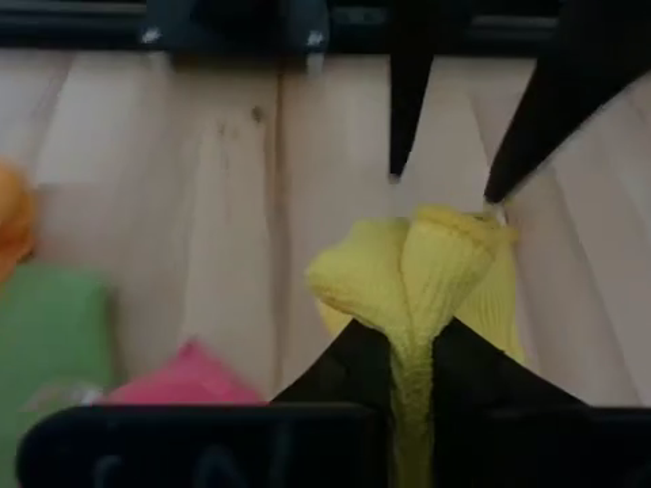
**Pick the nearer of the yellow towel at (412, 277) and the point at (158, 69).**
The yellow towel at (412, 277).

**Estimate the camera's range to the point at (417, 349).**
8.5 centimetres.

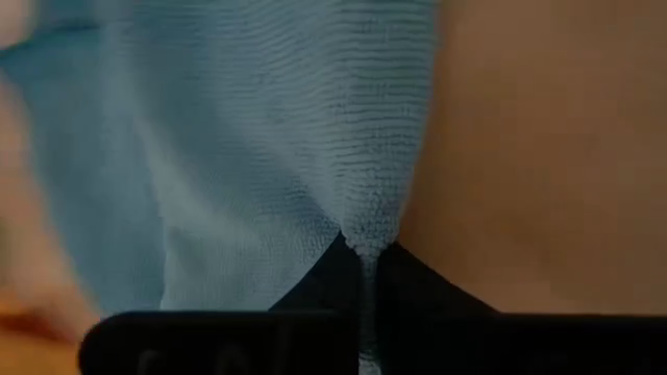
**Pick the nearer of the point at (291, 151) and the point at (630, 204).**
The point at (630, 204).

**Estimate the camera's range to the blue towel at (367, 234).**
9.7 centimetres.

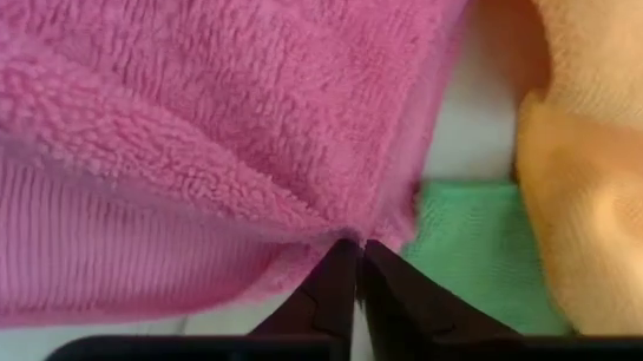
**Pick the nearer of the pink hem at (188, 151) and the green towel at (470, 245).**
The pink hem.

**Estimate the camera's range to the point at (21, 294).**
9.7 centimetres.

